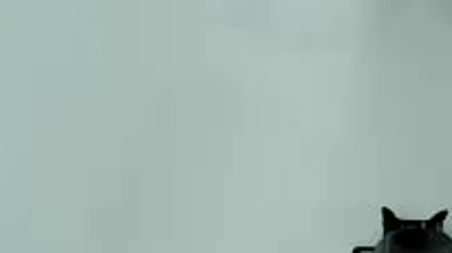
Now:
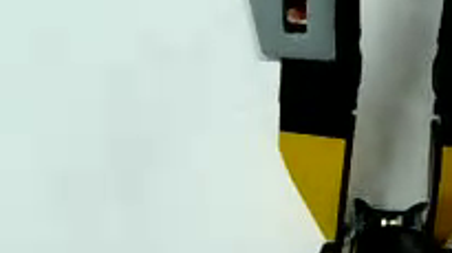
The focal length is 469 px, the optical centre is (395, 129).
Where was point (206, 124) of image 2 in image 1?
[248, 132]
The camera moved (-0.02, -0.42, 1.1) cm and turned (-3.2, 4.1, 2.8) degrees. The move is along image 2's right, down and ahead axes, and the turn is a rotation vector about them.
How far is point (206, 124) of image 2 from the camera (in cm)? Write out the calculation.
Match in image 1: (248, 132)
Lens distortion: too large to triangulate
Depth by eye: about 18.8 cm
